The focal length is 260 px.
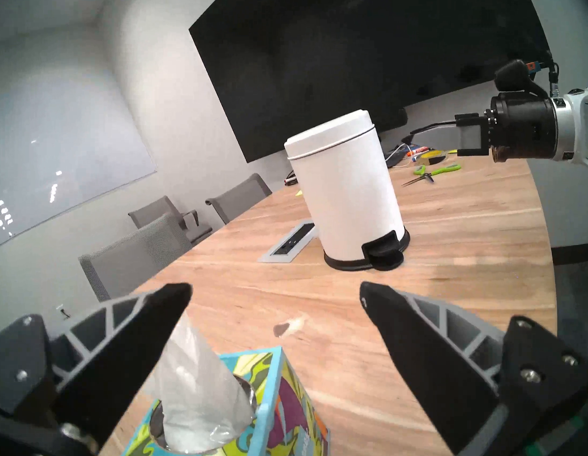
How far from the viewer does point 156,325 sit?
0.08 m

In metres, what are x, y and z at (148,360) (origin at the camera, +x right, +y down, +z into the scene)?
(-0.047, 0.044, 0.077)

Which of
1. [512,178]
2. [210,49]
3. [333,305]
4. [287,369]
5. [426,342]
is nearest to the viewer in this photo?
[426,342]

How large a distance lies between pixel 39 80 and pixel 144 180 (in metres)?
1.42

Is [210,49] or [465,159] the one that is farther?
[210,49]

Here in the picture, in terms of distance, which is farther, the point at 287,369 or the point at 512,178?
the point at 512,178

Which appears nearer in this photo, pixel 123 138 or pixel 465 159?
pixel 465 159

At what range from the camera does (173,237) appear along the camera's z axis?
1.16 metres

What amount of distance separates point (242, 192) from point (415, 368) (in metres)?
1.45

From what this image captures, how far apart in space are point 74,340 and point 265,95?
1.57 meters

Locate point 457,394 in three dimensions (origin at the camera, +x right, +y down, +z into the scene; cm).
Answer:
(4.3, 4.3, 6.1)

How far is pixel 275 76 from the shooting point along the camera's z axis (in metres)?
1.33

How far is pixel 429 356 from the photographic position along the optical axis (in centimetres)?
7.2

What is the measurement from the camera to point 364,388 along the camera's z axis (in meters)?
0.28

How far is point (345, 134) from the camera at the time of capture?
0.41 meters

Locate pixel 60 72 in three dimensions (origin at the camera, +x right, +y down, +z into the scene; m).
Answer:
(-2.237, -1.497, 1.902)

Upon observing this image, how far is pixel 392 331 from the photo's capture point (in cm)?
8.9

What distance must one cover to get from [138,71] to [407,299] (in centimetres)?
286.9

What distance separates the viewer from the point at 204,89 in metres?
1.80

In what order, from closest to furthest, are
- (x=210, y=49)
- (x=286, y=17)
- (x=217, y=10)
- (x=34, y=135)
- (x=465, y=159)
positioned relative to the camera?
(x=465, y=159)
(x=286, y=17)
(x=217, y=10)
(x=210, y=49)
(x=34, y=135)

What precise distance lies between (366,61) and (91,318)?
1311 mm

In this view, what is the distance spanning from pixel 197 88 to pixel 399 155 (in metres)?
1.56

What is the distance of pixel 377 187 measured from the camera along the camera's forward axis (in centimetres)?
44.8
